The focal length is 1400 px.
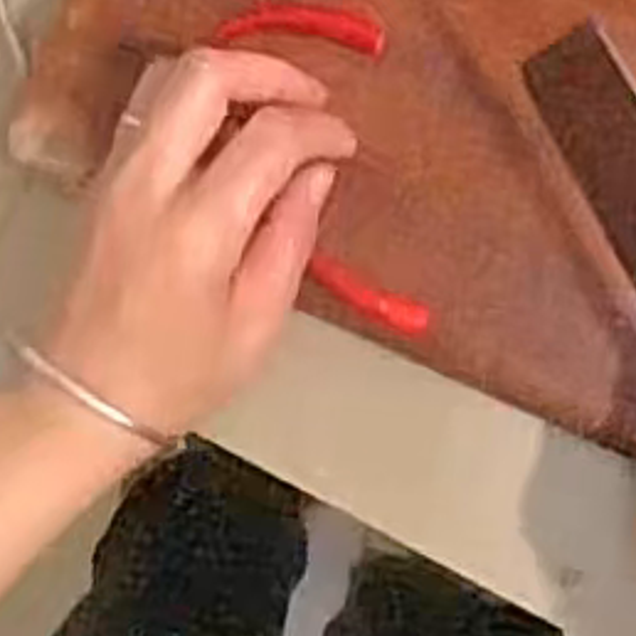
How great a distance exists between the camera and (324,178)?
17.66 inches

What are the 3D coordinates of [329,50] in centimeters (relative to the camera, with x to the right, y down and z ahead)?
(0.4, -9.1, 47.4)

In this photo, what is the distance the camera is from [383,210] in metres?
0.478

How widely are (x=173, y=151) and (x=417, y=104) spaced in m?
0.104

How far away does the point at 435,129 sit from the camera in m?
0.478

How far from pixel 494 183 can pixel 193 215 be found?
0.388 feet

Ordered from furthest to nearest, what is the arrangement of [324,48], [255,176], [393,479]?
[393,479] → [324,48] → [255,176]

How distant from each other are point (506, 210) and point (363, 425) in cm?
25.6

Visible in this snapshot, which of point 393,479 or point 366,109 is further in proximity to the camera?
point 393,479

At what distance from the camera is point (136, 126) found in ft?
1.396

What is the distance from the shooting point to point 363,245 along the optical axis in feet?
1.573

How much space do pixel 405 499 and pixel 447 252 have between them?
0.835 ft

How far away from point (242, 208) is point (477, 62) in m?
0.120

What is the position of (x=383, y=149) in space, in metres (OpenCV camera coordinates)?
(0.022, -0.058, 0.476)

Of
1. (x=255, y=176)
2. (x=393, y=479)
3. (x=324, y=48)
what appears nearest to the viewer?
(x=255, y=176)

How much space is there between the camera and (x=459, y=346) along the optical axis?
48.2 centimetres

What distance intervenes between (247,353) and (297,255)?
3.5 centimetres

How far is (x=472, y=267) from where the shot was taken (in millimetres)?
479

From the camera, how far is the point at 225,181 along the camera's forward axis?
0.410m

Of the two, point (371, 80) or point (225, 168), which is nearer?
point (225, 168)

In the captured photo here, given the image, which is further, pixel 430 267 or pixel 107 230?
pixel 430 267

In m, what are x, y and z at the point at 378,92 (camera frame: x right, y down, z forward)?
(0.021, -0.077, 0.476)

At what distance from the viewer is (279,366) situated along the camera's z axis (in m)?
0.709
